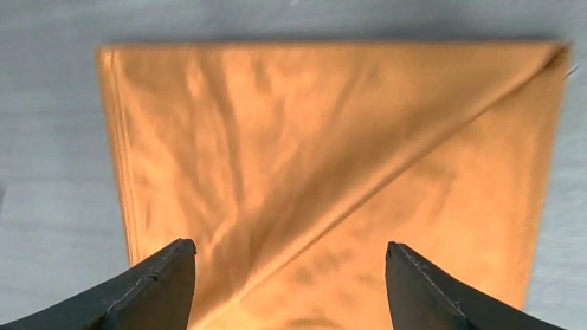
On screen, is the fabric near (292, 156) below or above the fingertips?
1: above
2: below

1

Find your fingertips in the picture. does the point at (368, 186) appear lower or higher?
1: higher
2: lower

1

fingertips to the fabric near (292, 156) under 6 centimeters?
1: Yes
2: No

2

